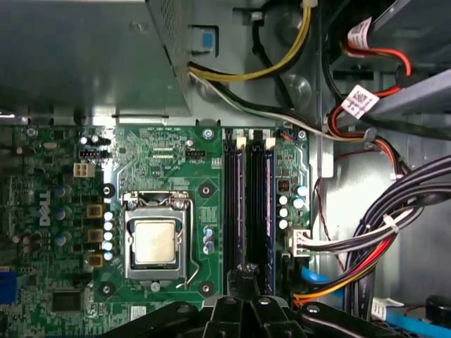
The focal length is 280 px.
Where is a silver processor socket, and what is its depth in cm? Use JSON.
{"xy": [156, 241], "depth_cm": 20.5}
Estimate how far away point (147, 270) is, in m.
0.206
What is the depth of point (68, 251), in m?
0.208
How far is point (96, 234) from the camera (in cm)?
20.3
